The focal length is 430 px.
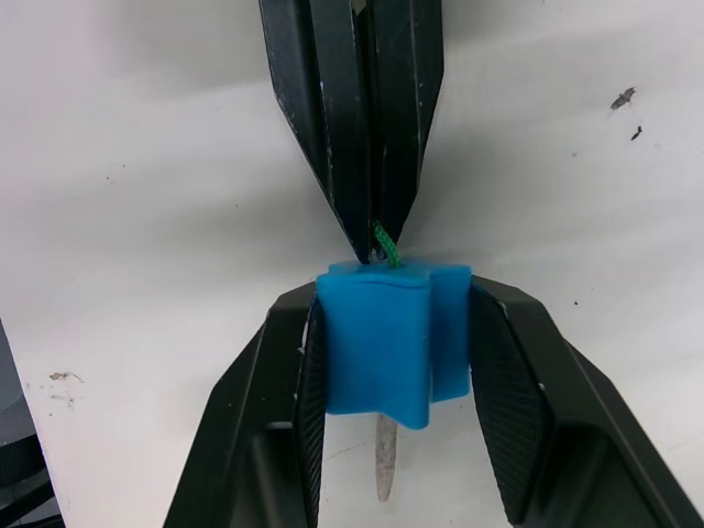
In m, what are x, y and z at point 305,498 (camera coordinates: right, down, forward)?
(-0.007, 0.036, 0.064)

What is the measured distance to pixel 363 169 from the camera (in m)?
0.084

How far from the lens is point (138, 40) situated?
10.1 centimetres

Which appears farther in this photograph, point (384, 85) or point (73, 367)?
point (73, 367)

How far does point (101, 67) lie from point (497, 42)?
0.096m

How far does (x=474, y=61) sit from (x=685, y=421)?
0.357 ft

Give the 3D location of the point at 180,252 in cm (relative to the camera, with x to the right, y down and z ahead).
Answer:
(-4.2, -0.2, 10.5)

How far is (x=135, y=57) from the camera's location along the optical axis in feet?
0.333

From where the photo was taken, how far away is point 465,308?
8.7 centimetres

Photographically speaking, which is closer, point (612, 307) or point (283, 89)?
point (283, 89)

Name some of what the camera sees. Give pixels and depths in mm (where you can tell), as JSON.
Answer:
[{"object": "green lace", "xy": [385, 244]}, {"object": "blue block", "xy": [387, 341], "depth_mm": 80}]

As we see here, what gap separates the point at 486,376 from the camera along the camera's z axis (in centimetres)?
8.0

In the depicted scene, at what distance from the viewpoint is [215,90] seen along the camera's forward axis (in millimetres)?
103

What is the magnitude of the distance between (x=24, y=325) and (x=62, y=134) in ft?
0.156

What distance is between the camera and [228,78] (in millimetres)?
102

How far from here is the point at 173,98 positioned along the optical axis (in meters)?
0.102

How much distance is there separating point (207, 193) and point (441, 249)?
0.193ft
